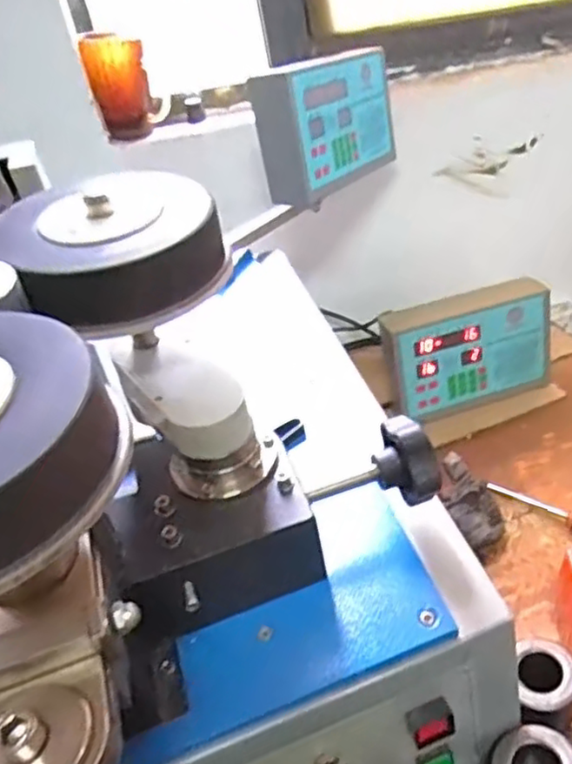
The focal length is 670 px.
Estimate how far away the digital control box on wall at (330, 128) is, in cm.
86.8
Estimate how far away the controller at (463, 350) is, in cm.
90.1
